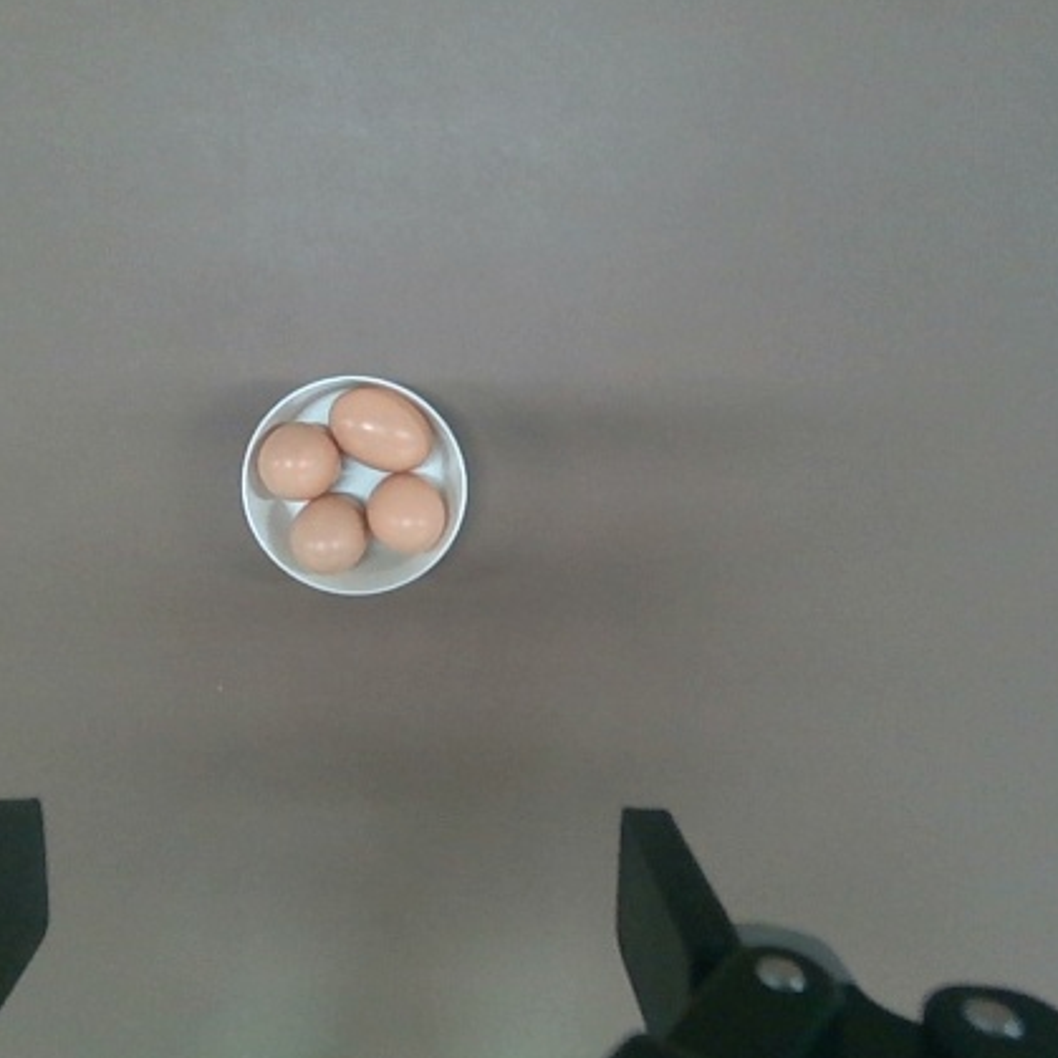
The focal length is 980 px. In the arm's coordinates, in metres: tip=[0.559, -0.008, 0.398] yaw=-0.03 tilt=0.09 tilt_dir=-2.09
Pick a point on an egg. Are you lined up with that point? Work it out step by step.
Egg: pixel (380, 425)
Spot straight below the gripper: (407, 453)
Offset right in the image ≈ -0.013 m
Offset up in the image ≈ 0.015 m
Image right, in the arm's axes = (cos(yaw), sin(yaw)) = (cos(-0.03), sin(-0.03)) = (1.000, -0.030)
Image up, in the arm's axes = (-sin(yaw), cos(yaw)) = (0.030, 1.000)
Move = offset right * image right + offset up * image up = -0.013 * (1.000, -0.030) + 0.015 * (0.030, 1.000) = (-0.013, 0.015) m
Target = tip + move = (0.559, -0.008) + (-0.013, 0.015) = (0.546, 0.007) m
Length of the move = sqrt((-0.013)^2 + 0.015^2) = 0.01985 m
Lined up (within 0.02 m)? 0.01985 < 0.02, so yes
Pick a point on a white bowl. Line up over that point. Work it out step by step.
White bowl: pixel (385, 569)
Spot straight below the gripper: (407, 453)
Offset right in the image ≈ -0.013 m
Offset up in the image ≈ -0.066 m
Image right, in the arm's axes = (cos(yaw), sin(yaw)) = (cos(-0.03), sin(-0.03)) = (1.000, -0.030)
Image up, in the arm's axes = (-sin(yaw), cos(yaw)) = (0.030, 1.000)
Move = offset right * image right + offset up * image up = -0.013 * (1.000, -0.030) + (-0.066) * (0.030, 1.000) = (-0.015, -0.066) m
Target = tip + move = (0.559, -0.008) + (-0.015, -0.066) = (0.544, -0.074) m
Length of the move = sqrt((-0.015)^2 + (-0.066)^2) = 0.068 m
Already lined up (within 0.02 m)? 0.068 >= 0.02, so no
